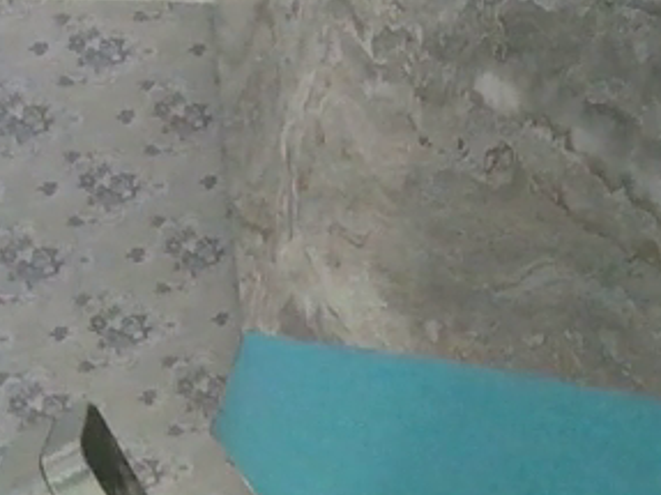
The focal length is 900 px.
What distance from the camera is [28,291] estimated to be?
0.713 metres

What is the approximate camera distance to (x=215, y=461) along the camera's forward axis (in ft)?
2.426

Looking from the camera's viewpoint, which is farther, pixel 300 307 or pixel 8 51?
pixel 8 51

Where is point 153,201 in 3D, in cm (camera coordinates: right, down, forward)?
(-14.7, -3.8, 75.3)

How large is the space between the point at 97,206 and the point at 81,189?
0.71 inches

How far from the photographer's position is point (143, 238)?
2.448 ft

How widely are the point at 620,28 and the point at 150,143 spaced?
0.554 m

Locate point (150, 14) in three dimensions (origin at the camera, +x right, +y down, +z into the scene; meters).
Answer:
(-0.153, -0.199, 0.773)

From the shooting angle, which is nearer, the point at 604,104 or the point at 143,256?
the point at 604,104

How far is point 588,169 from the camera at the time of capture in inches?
10.86

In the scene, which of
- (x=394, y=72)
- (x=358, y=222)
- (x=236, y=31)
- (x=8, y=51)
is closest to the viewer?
(x=394, y=72)

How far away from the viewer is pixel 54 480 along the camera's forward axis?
202mm

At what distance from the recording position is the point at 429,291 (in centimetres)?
39.2

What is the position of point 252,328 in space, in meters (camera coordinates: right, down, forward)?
(-0.060, 0.062, 0.700)

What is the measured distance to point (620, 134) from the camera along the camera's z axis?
10.24 inches

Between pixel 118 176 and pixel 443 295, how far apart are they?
43.6 cm

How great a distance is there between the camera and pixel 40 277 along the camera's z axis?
717 millimetres

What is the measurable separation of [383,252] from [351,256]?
0.045 metres

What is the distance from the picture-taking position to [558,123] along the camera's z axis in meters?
0.289

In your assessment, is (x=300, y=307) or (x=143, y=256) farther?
(x=143, y=256)

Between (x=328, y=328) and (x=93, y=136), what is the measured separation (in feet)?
1.054

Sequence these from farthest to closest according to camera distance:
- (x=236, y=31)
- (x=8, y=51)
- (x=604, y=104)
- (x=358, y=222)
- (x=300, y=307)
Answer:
(x=8, y=51)
(x=236, y=31)
(x=300, y=307)
(x=358, y=222)
(x=604, y=104)

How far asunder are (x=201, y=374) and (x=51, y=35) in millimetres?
304
